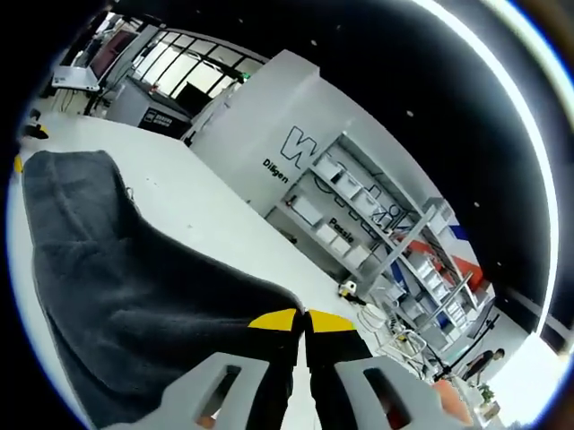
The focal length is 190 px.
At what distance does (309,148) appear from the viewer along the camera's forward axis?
8.459ft

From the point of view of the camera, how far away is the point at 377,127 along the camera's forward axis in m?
2.477

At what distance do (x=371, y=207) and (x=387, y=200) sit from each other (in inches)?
23.85

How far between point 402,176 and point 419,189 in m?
0.390

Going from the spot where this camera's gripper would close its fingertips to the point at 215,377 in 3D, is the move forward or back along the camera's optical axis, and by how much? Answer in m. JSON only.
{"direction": "back", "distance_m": 0.080}

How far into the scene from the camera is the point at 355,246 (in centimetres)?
243.6

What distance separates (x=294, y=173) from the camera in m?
2.650

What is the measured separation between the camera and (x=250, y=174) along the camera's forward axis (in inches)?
105.19

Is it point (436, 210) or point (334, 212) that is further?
point (334, 212)

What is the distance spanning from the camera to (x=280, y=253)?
0.826 meters

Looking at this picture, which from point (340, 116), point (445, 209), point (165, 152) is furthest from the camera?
point (340, 116)

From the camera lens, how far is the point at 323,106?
2.432 metres

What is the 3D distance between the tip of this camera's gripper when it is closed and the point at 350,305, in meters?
0.926

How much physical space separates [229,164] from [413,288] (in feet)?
12.323

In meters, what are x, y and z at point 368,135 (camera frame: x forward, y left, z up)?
(2.503, -1.048, 1.334)

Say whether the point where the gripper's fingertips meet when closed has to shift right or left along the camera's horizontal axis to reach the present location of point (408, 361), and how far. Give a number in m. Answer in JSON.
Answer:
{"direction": "right", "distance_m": 0.612}

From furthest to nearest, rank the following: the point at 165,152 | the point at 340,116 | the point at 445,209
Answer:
1. the point at 340,116
2. the point at 445,209
3. the point at 165,152

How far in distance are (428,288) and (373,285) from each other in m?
1.073

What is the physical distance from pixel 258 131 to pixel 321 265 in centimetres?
221.5

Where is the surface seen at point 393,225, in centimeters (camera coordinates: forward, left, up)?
(266.5, -145.4, -1.8)

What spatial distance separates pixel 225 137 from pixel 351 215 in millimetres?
2207

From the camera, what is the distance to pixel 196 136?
2.437 meters

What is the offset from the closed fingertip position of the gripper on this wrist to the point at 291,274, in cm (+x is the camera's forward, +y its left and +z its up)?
(60.8, 3.8, -14.5)

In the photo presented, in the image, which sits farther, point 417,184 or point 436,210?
point 417,184

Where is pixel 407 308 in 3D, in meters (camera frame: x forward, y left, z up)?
(2.533, -1.798, -1.397)

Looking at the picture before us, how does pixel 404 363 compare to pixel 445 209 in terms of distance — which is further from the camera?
pixel 445 209

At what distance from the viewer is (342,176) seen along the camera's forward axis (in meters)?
2.168
